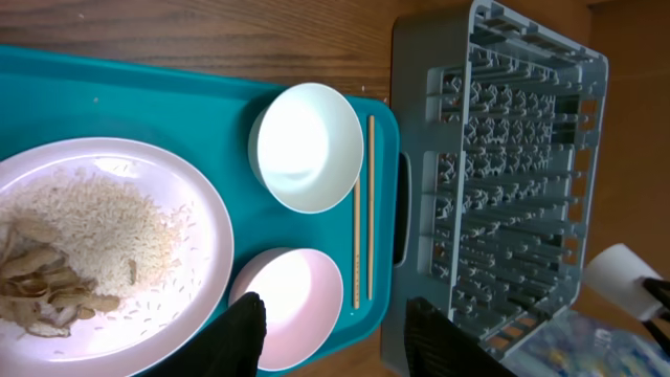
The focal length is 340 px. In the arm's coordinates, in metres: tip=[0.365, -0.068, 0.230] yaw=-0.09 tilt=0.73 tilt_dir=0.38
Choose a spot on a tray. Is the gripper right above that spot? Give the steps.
Tray: pixel (70, 97)
Going straight down, the gripper lands at: (156, 196)
Gap right in the picture ~ -0.050 m
Gap up in the picture ~ 0.075 m
Picture right, in the arm's axes = (cos(yaw), sin(yaw)) = (cos(-0.09), sin(-0.09)) = (0.996, -0.090)
Picture up, in the arm's axes = (-sin(yaw), cos(yaw)) = (0.090, 0.996)
Move = gap right * picture right + gap up * picture up = -0.050 * (0.996, -0.090) + 0.075 * (0.090, 0.996) = (-0.043, 0.079) m
New position = tip + move = (0.365, -0.068) + (-0.043, 0.079) = (0.322, 0.011) m
Length of the move = sqrt((-0.043)**2 + 0.079**2) = 0.090 m
Lined up (within 0.02 m)? 0.090 >= 0.02, so no
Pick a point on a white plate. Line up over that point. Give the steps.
White plate: pixel (119, 341)
Going straight down, the gripper lands at: (156, 196)
Gap right in the picture ~ -0.035 m
Gap up in the picture ~ -0.117 m
Picture right, in the arm's axes = (cos(yaw), sin(yaw)) = (cos(-0.09), sin(-0.09)) = (0.996, -0.090)
Picture up, in the arm's axes = (-sin(yaw), cos(yaw)) = (0.090, 0.996)
Move = gap right * picture right + gap up * picture up = -0.035 * (0.996, -0.090) + (-0.117) * (0.090, 0.996) = (-0.045, -0.113) m
New position = tip + move = (0.365, -0.068) + (-0.045, -0.113) = (0.320, -0.181) m
Length of the move = sqrt((-0.045)**2 + (-0.113)**2) = 0.122 m
Already lined up (within 0.02 m)? 0.122 >= 0.02, so no
